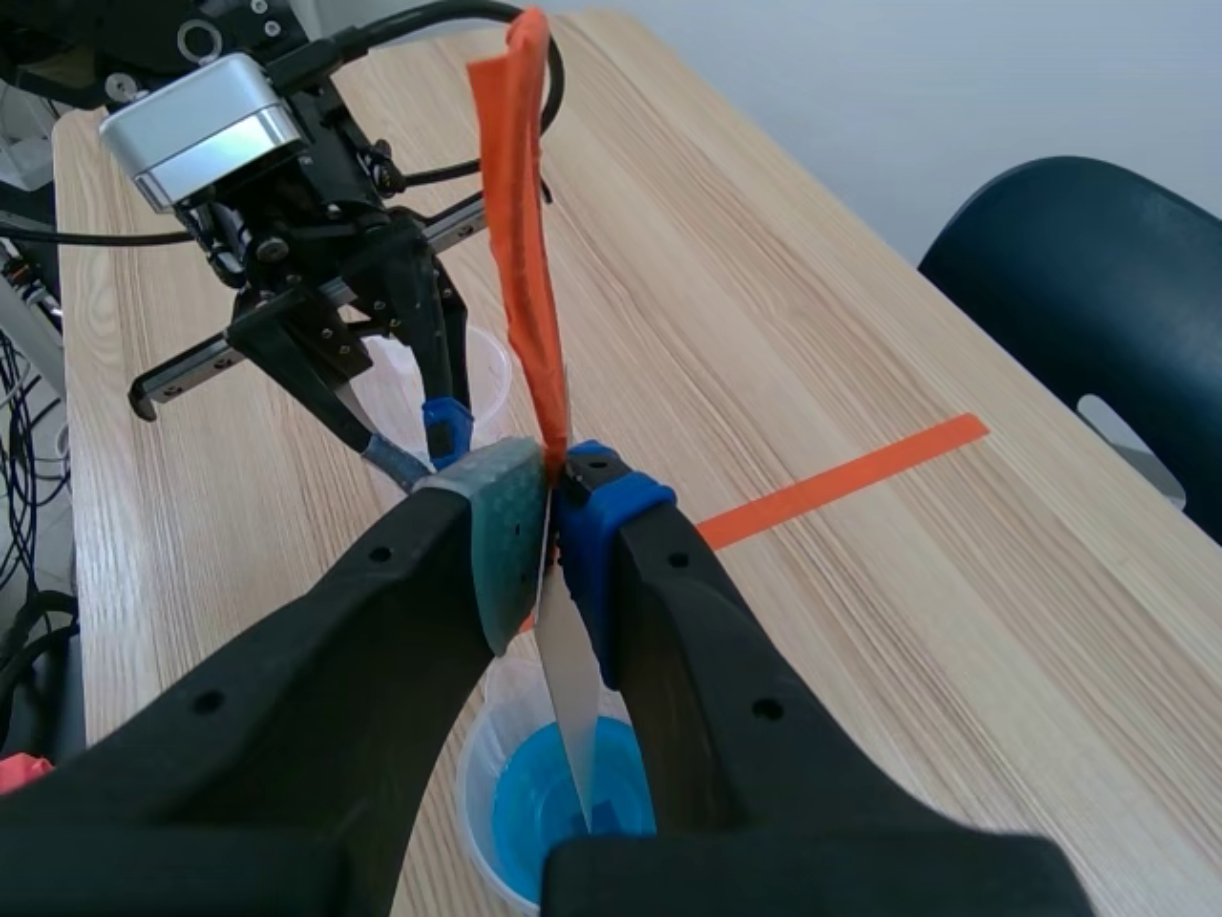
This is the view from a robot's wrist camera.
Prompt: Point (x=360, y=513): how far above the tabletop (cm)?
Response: Approximately 0.0 centimetres.

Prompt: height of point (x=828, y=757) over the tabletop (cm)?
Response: Approximately 30.9 centimetres.

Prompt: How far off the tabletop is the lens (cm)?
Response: Approximately 37.3 centimetres.

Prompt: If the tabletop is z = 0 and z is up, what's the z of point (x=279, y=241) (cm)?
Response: Approximately 21.6 centimetres.

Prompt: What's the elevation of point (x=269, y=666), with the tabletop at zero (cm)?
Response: Approximately 30.6 centimetres.

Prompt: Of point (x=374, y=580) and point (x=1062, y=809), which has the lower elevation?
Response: Point (x=1062, y=809).

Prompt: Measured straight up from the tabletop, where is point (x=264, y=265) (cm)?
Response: Approximately 20.9 centimetres.

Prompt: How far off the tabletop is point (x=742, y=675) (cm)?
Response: Approximately 30.5 centimetres.

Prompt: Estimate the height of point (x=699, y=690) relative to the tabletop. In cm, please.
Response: Approximately 30.5 centimetres.

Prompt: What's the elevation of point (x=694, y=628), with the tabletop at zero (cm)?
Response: Approximately 30.1 centimetres.

